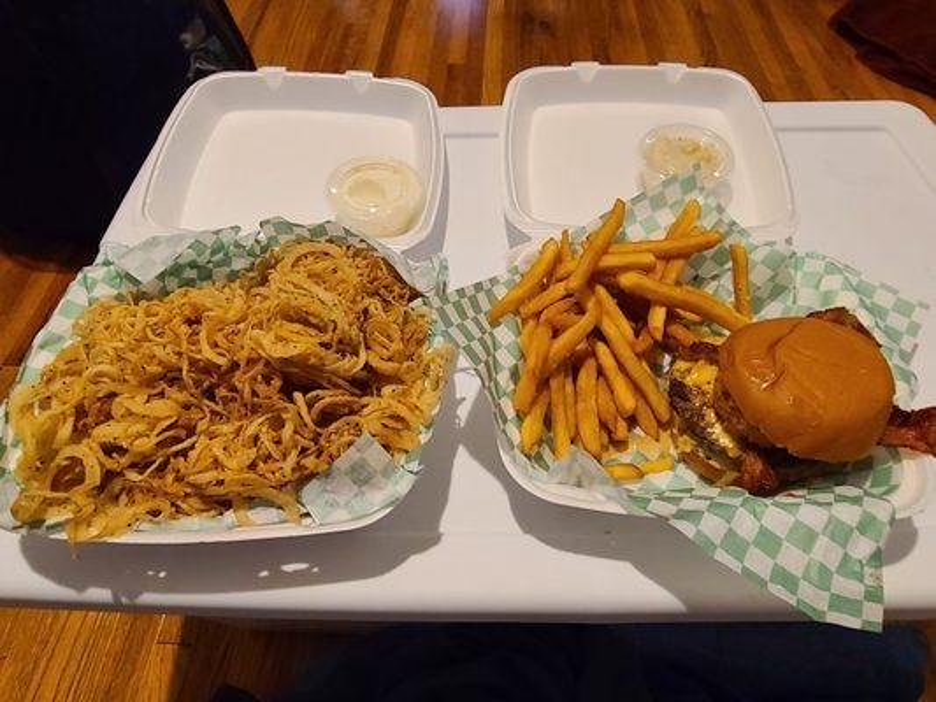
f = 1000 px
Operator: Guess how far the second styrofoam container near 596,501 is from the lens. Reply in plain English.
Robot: The depth is 44.0 cm.
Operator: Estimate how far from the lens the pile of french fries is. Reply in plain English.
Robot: That's 48.8 cm.
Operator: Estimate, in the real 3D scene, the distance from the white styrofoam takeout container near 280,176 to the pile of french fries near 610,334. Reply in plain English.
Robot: Roughly 27.8 cm.
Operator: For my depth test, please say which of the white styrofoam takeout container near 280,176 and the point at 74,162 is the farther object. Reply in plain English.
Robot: The point at 74,162 is further.
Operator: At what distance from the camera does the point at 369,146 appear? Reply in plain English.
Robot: 66.8 cm from the camera.
